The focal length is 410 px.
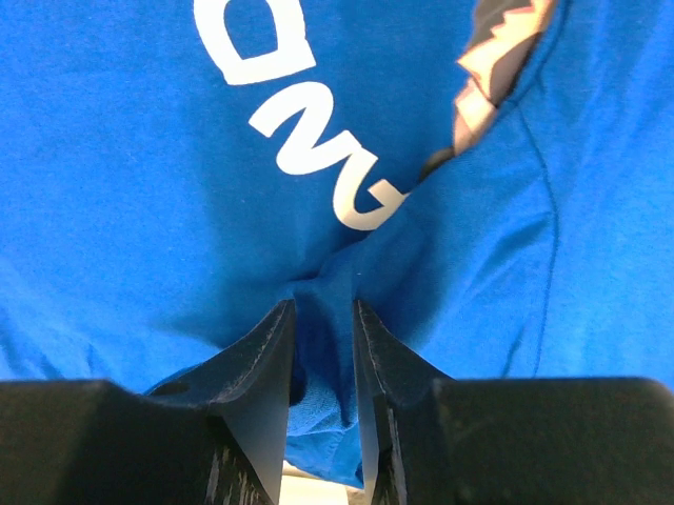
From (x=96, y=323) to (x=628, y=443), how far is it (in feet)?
0.69

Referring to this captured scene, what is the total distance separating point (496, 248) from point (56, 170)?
0.15m

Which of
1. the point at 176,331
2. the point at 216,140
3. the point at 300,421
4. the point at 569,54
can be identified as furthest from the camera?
the point at 176,331

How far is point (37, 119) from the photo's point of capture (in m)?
0.13

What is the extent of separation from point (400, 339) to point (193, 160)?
93mm

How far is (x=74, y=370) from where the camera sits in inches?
8.75

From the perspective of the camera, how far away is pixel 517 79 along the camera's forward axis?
110mm

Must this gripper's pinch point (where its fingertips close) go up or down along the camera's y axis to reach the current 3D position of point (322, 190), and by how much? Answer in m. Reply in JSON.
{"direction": "up", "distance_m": 0.041}

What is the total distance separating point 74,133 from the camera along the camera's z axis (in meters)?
0.13

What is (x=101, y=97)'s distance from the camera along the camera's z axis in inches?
4.79

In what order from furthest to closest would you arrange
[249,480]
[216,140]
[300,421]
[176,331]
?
[176,331]
[300,421]
[216,140]
[249,480]

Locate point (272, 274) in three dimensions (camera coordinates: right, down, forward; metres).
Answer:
(-0.027, 0.008, 0.164)

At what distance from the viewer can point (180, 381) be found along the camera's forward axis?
0.08 metres

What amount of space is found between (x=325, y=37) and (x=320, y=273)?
8.3 centimetres

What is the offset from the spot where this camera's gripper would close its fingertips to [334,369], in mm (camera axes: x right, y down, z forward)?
(4, 25, 13)

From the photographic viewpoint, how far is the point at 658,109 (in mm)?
109

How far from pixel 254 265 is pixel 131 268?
0.173ft

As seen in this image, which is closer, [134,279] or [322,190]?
[322,190]

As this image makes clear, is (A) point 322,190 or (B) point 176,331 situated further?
(B) point 176,331

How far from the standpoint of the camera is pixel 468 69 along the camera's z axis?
0.360 feet

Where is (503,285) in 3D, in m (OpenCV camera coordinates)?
(0.061, 0.011, 0.152)

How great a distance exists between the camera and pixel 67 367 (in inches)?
8.76

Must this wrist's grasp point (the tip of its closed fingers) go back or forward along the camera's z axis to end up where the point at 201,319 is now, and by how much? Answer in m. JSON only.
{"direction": "forward", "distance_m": 0.037}

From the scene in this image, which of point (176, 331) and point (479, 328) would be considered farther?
point (176, 331)

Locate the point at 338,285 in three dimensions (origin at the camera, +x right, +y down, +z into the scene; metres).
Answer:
(0.000, 0.011, 0.154)

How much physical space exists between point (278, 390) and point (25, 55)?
11.7cm

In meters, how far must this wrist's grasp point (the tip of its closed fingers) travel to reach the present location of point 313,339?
0.02
